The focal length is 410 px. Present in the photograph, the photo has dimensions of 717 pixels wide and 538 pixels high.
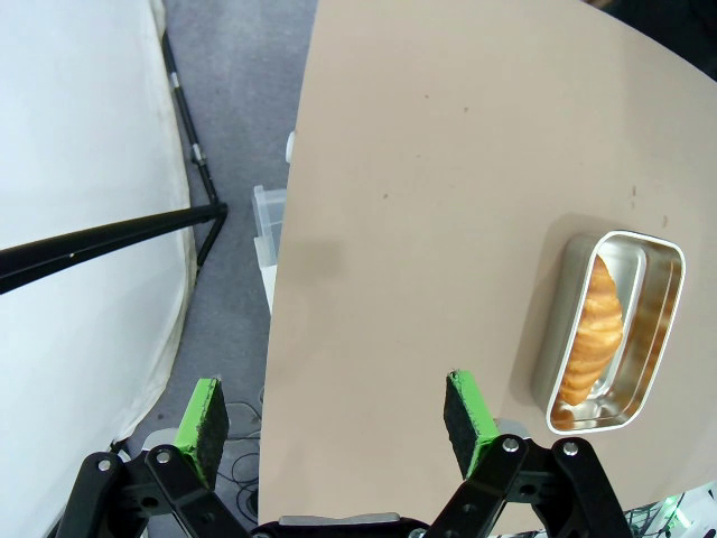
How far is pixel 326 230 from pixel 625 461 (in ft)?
1.552

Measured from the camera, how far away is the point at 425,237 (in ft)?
1.038

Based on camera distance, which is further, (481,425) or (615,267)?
(615,267)

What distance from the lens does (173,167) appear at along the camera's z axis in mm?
1069

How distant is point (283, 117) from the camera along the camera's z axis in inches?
43.87

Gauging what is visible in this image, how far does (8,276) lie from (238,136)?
941mm

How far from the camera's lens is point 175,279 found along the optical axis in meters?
1.081

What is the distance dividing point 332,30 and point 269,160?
914mm

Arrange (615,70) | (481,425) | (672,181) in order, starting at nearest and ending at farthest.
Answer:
(481,425) → (615,70) → (672,181)

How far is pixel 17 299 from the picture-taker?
1.644 ft

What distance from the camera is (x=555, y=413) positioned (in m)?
0.332

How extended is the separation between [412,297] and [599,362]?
18.2 centimetres

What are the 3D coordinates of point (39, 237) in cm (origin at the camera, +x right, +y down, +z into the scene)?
(-53.8, -6.4, 53.4)

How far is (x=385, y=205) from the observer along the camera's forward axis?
308 mm

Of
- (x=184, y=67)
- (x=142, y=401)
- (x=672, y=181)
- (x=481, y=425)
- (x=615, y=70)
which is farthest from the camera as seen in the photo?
(x=142, y=401)

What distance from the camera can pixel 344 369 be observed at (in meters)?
0.338

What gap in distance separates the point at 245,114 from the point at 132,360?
78.0 cm

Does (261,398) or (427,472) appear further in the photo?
(261,398)

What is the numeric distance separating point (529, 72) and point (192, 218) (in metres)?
0.713

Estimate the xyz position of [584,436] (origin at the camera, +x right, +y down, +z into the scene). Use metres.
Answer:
(0.257, 0.184, 0.388)

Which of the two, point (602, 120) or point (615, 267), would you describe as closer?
point (602, 120)

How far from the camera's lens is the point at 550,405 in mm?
307

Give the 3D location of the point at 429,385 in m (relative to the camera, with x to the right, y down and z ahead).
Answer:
(0.063, 0.098, 0.349)
